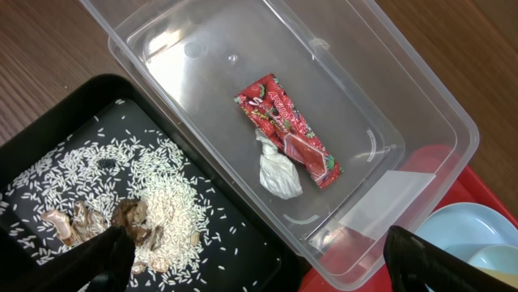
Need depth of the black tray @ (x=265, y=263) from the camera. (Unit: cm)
Approximately 27.9 cm.
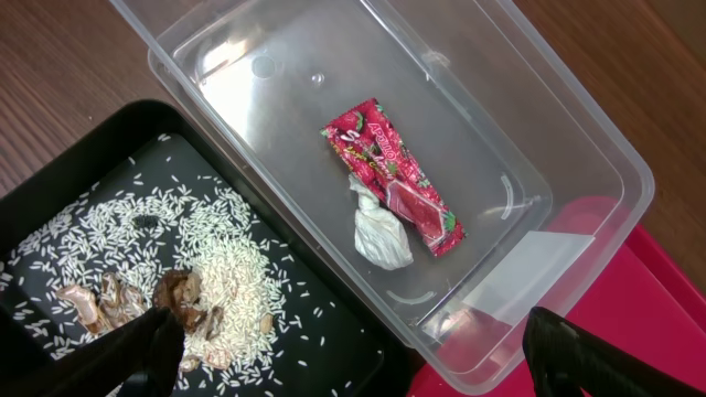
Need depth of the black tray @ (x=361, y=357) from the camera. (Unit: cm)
Approximately 27.7 cm.
